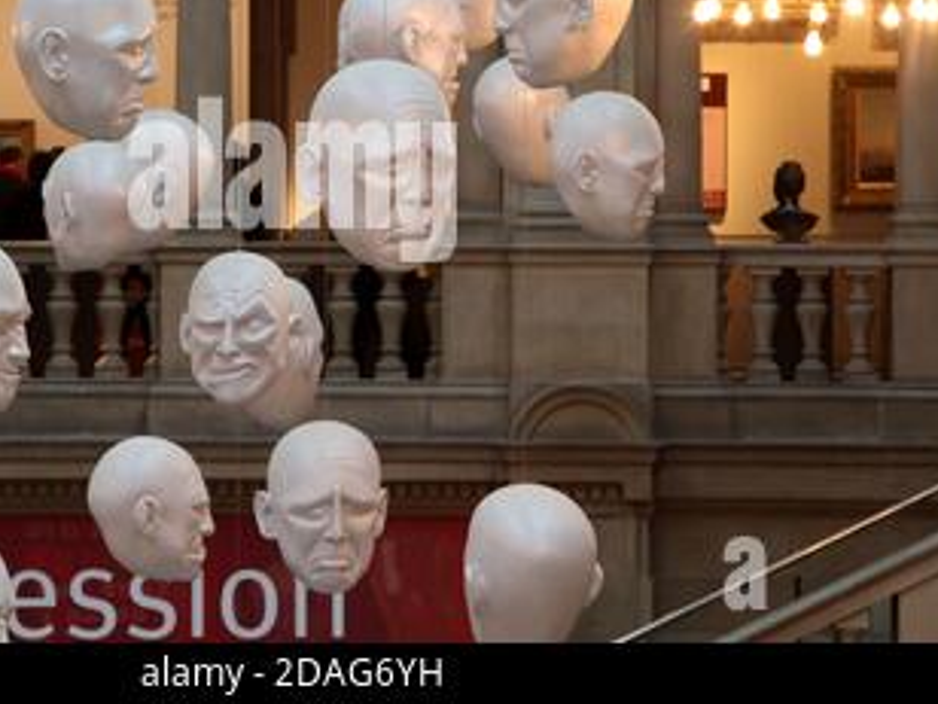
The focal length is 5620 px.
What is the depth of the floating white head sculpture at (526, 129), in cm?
1668.8
